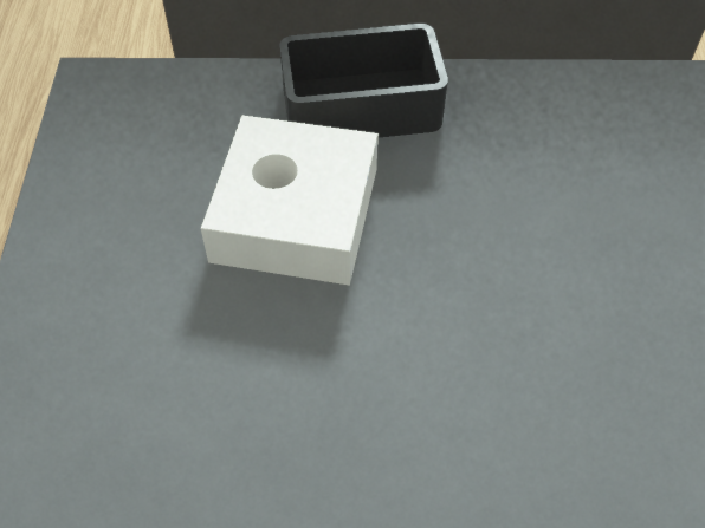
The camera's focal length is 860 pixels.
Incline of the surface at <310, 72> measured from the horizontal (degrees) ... 90 degrees
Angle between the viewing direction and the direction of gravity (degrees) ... 35 degrees
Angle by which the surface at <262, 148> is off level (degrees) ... 0 degrees
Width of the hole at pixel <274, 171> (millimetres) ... 29 mm
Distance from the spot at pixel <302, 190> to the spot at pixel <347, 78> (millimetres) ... 142 mm
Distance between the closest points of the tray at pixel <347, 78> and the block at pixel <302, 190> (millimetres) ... 13 mm
